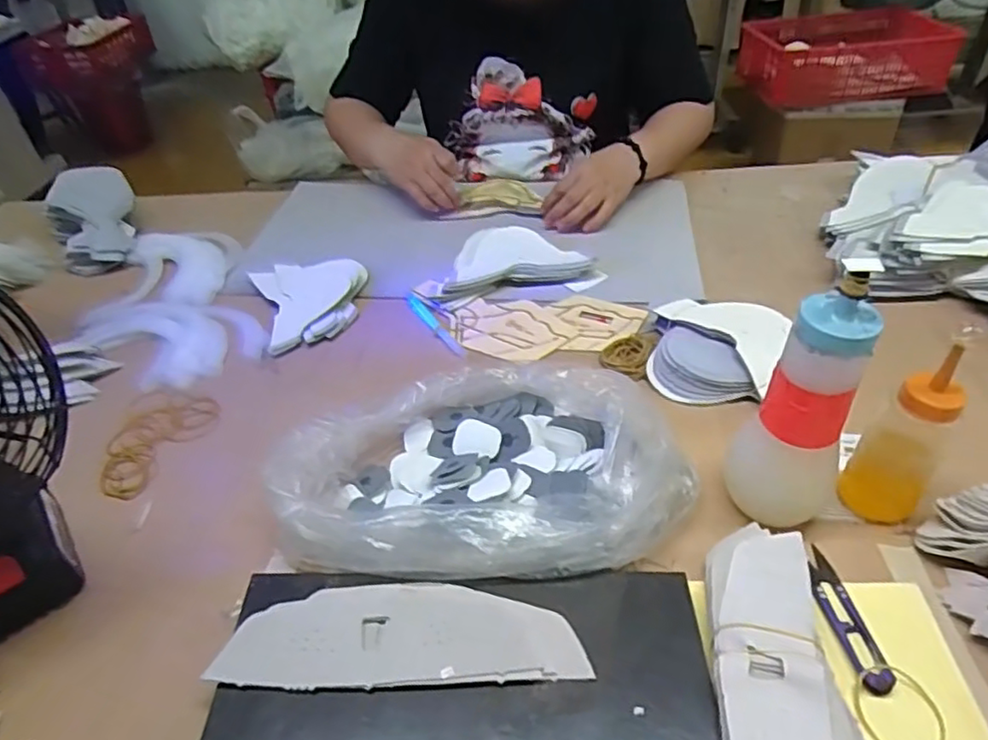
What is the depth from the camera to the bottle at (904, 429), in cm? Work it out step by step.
Opposite edges: (969, 332), (862, 519)
Physical span across the line of sight ≈ 14.8 cm
Span in pixels = √((969 - 862)² + (519 - 332)²) = 215 px
Focal length ≈ 640 px
Distance from the camera = focal length · physical span / span in pixels = 640 · 14.8 / 215 = 44.1 cm
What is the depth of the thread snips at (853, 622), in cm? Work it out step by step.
Opposite edges: (811, 548), (891, 691)
Physical span across the line of sight ≈ 10.7 cm
Span in pixels = √((891 - 811)² + (691 - 548)²) = 164 px
Distance from the camera = focal length · physical span / span in pixels = 640 · 10.7 / 164 = 41.8 cm
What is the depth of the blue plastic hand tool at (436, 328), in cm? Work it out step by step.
Opposite edges: (408, 295), (464, 354)
Physical span across the line of sight ≈ 8.9 cm
Span in pixels = √((464 - 408)² + (354 - 295)²) = 81 px
Distance from the camera = focal length · physical span / span in pixels = 640 · 8.9 / 81 = 70.3 cm
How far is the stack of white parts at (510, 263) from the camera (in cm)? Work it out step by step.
Opposite edges: (424, 293), (595, 269)
Physical span across the line of sight ≈ 20.5 cm
Span in pixels = √((595 - 424)² + (293 - 269)²) = 173 px
Distance from the camera = focal length · physical span / span in pixels = 640 · 20.5 / 173 = 75.8 cm
